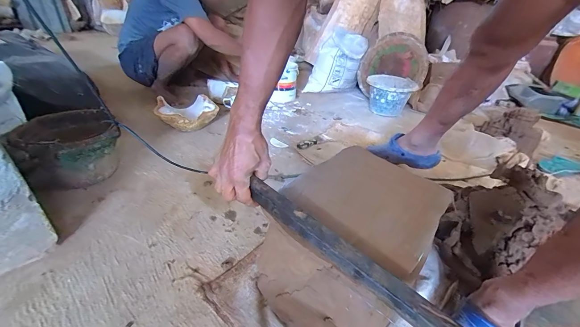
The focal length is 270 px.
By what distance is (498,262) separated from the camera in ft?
1.875

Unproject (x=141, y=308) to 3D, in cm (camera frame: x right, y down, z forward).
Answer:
(-29.0, 28.3, 53.3)

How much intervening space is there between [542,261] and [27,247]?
948mm

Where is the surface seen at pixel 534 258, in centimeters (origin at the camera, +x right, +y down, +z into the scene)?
(36.0, 14.0, 40.1)

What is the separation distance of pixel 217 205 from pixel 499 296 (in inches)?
25.41

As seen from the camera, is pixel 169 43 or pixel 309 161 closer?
pixel 309 161

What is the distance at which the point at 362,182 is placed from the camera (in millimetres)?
546

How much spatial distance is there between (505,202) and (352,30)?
1.637 m

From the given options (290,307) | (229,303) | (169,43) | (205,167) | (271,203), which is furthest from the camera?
(169,43)

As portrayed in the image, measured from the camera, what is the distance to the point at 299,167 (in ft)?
3.202

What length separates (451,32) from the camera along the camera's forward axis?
1657 mm

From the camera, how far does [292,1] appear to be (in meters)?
0.372

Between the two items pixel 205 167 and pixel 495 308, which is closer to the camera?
pixel 495 308

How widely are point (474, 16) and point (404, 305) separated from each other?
1.893 metres

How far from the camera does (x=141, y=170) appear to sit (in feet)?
2.874

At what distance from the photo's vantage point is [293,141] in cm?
110.4

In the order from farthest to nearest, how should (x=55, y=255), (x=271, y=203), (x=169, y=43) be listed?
1. (x=169, y=43)
2. (x=55, y=255)
3. (x=271, y=203)

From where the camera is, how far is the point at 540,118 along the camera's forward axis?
1.455m

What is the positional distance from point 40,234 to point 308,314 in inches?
23.88

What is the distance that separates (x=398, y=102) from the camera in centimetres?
133.8

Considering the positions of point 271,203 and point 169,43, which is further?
point 169,43

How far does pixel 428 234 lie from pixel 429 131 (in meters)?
0.449

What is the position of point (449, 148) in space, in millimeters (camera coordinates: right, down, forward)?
(643, -62, 1095)
